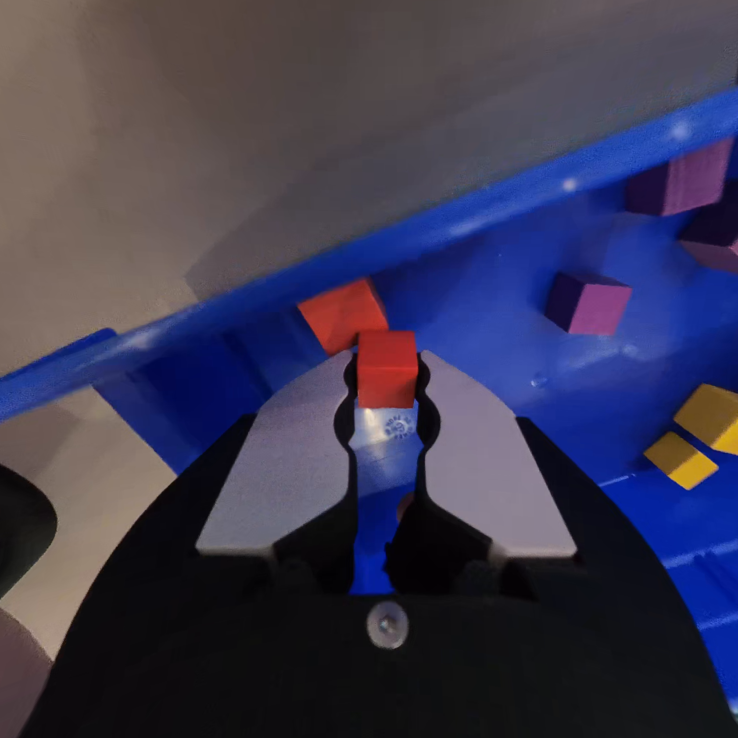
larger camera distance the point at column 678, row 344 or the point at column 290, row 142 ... the point at column 678, row 344
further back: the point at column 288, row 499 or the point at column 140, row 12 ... the point at column 140, row 12
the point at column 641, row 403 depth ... 0.182 m
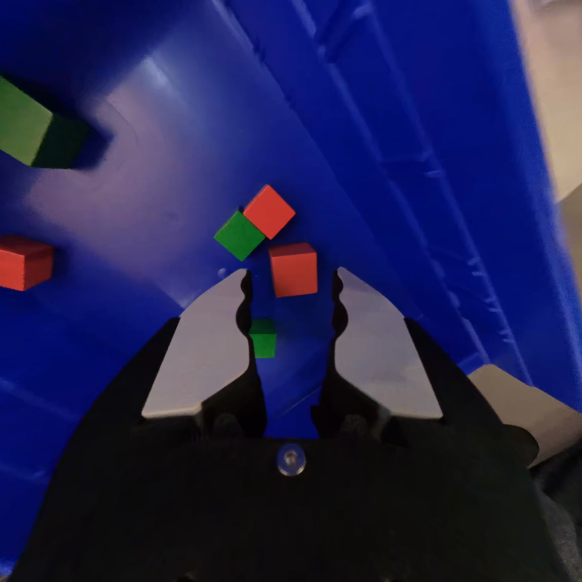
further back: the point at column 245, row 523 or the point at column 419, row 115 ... the point at column 419, row 115
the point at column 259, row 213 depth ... 0.127 m
